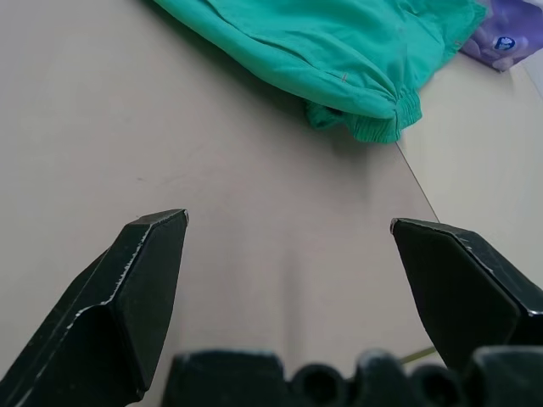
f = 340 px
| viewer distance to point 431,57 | 39.2 centimetres |
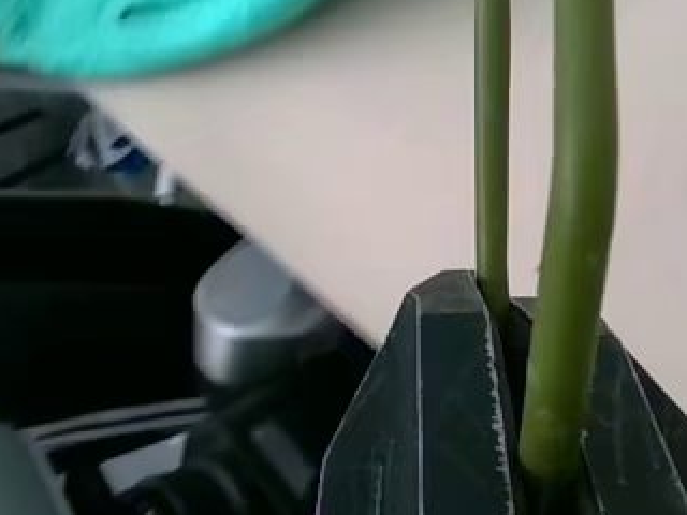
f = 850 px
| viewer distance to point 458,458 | 6.2 centimetres |
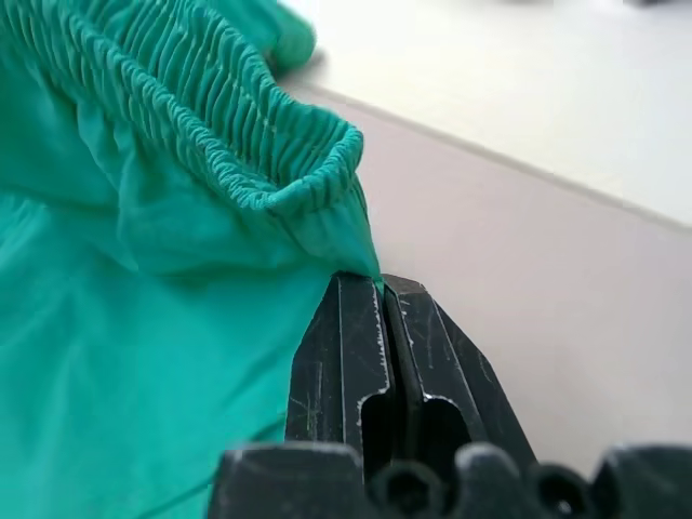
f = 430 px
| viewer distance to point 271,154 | 8.4 centimetres |
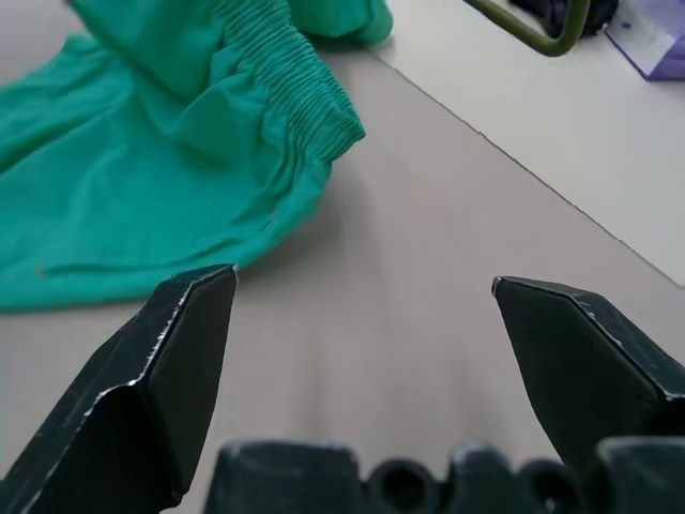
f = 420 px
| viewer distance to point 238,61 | 21.8 centimetres |
